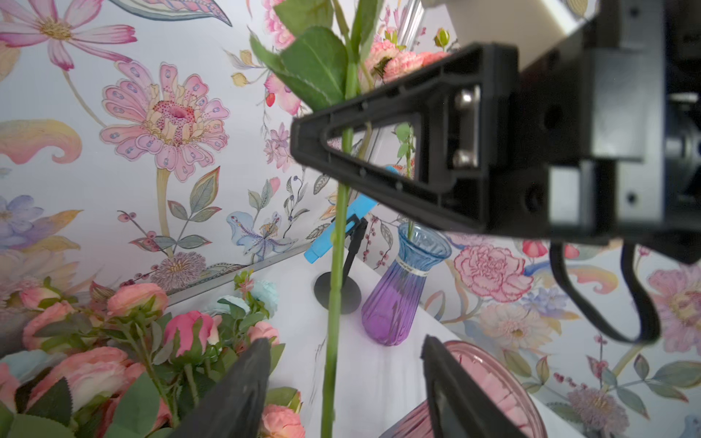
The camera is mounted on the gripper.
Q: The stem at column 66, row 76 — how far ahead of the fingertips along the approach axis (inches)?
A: 8.5 inches.
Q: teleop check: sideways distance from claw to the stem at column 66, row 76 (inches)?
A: 11.1 inches to the left.
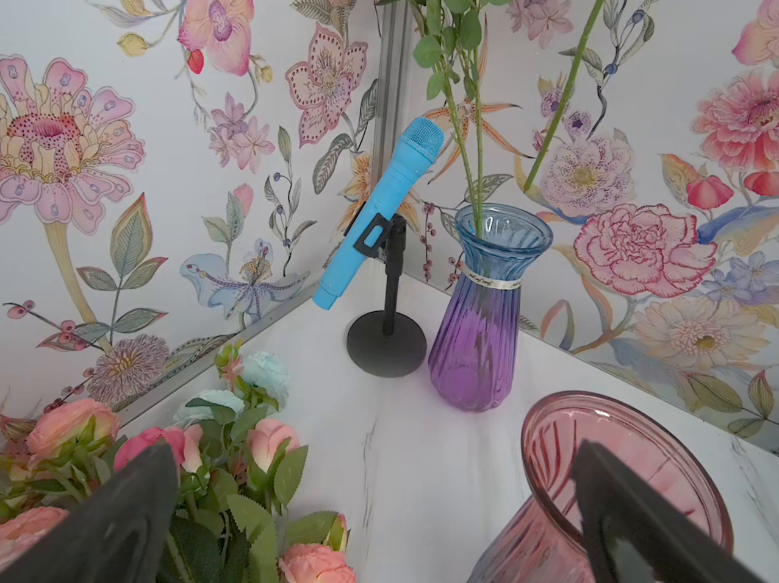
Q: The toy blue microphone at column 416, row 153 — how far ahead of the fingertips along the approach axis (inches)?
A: 14.4 inches.
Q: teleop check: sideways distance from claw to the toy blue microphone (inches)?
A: 1.7 inches to the right.
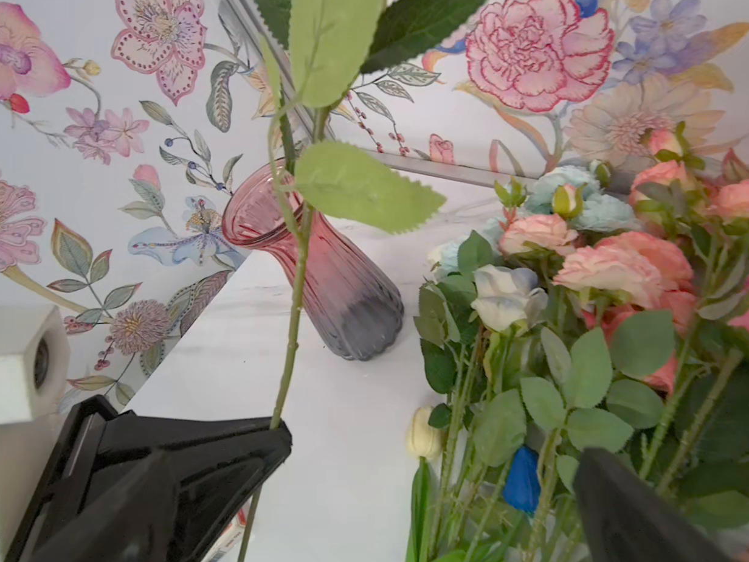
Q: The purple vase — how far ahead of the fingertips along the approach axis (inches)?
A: 11.3 inches.
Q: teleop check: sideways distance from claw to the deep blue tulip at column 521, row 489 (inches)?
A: 4.3 inches to the right.
